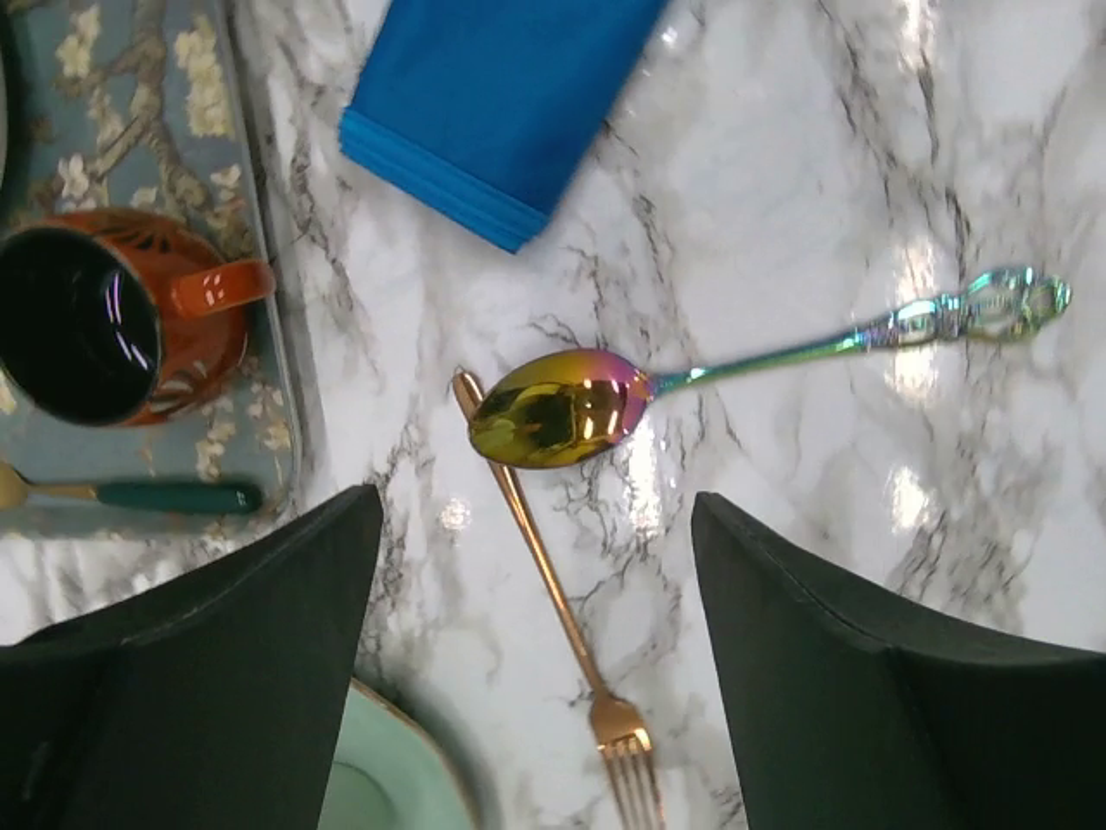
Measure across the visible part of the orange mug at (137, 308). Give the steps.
Real size ≈ 7.6 cm
Edge pixels: (137, 211), (137, 424)
Size in the image = 424 - 211 = 213 px
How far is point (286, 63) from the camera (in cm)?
25.7
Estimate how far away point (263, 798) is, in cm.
9.4
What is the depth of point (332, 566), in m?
0.120
